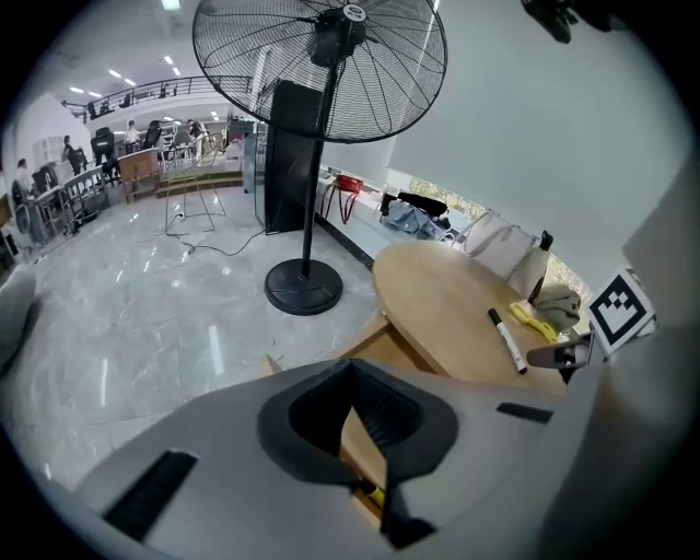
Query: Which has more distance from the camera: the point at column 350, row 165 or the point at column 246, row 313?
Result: Of the point at column 246, row 313 and the point at column 350, row 165, the one sitting further away is the point at column 350, row 165.
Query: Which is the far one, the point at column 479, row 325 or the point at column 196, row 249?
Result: In terms of distance to the camera, between the point at column 479, row 325 and the point at column 196, row 249 the larger belongs to the point at column 196, row 249.
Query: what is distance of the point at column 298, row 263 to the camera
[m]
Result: Looking through the camera, the point at column 298, row 263 is about 0.91 m away.
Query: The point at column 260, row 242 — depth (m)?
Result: The camera is separated from the point at column 260, row 242 by 1.08 m.
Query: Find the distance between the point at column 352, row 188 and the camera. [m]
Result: From the look of it, the point at column 352, row 188 is 1.11 m from the camera.
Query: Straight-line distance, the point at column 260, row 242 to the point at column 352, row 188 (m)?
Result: The distance separating the point at column 260, row 242 and the point at column 352, row 188 is roughly 0.77 m.
